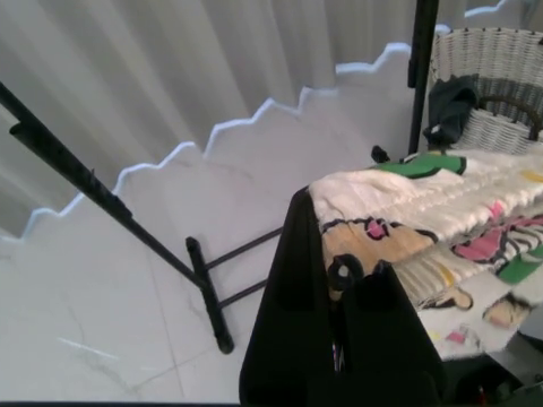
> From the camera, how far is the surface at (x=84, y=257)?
About 1.33 m
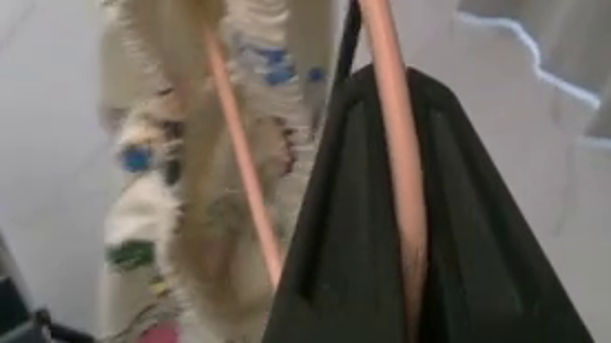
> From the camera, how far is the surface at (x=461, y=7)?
About 1.63 m
